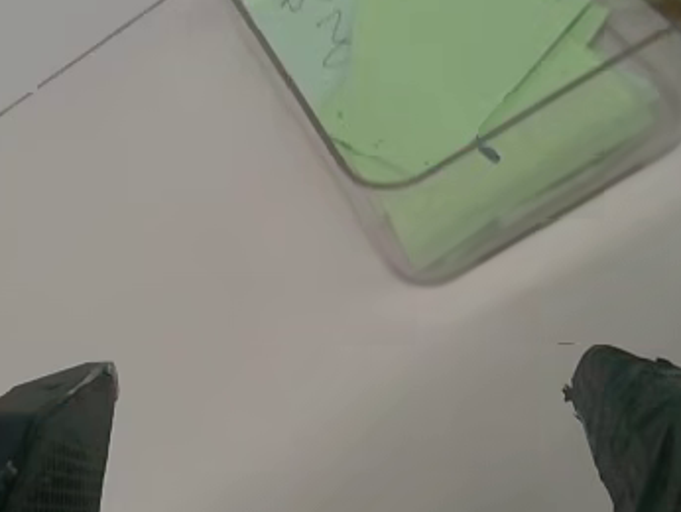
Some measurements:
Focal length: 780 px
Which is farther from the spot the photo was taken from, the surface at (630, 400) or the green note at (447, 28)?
the green note at (447, 28)

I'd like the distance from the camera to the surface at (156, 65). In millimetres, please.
276mm

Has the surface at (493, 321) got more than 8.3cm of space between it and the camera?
yes

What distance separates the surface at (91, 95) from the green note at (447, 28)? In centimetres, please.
13.0cm

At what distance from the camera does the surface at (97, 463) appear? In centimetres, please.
9.1cm

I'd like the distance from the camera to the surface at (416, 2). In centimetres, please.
23.9cm

